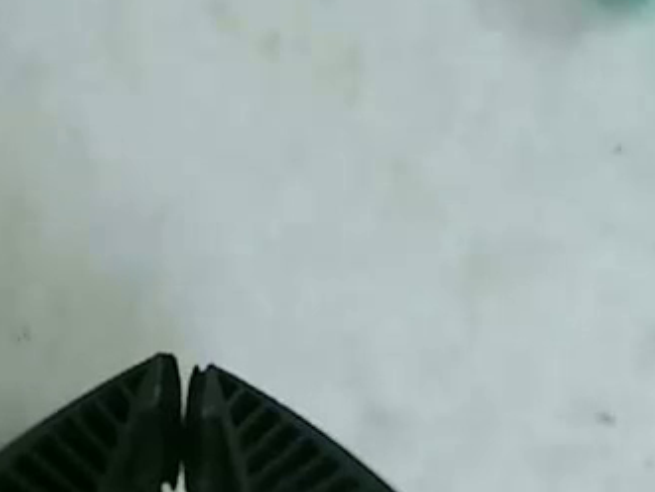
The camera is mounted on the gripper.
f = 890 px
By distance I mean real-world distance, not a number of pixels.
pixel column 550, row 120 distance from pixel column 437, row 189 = 1.1in
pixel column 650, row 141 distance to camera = 7.3in
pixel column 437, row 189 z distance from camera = 6.8in
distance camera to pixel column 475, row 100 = 7.1in
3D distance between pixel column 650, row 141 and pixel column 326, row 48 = 2.6in
